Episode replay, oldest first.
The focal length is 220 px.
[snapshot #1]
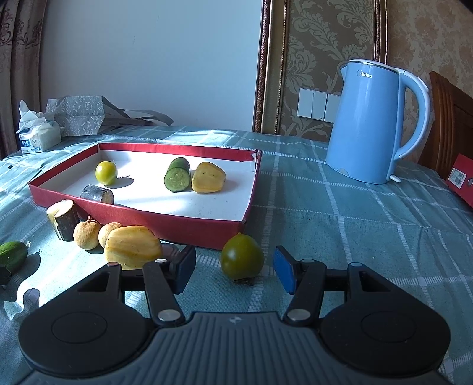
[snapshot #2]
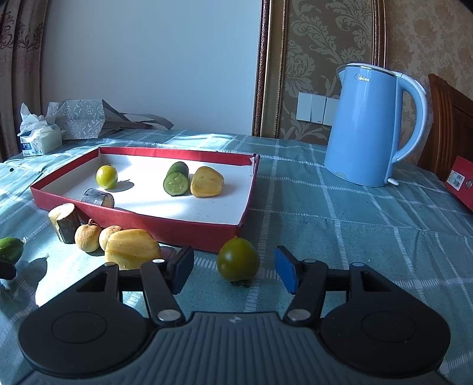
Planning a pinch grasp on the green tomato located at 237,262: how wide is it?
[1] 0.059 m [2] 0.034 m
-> 2
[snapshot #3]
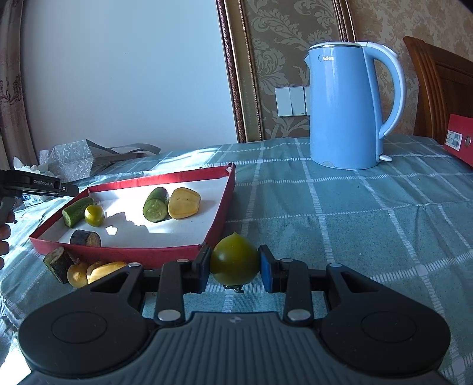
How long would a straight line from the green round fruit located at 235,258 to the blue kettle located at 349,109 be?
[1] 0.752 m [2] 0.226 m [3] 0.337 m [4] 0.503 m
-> 3
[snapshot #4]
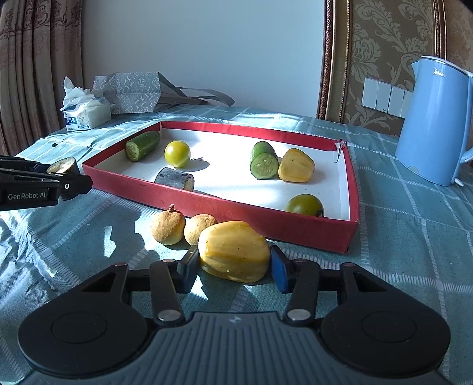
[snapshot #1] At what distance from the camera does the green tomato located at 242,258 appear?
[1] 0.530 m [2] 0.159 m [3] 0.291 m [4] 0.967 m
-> 2
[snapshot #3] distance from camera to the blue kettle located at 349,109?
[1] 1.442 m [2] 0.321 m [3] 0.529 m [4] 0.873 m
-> 2
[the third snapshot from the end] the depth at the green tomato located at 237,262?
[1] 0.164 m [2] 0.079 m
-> 1
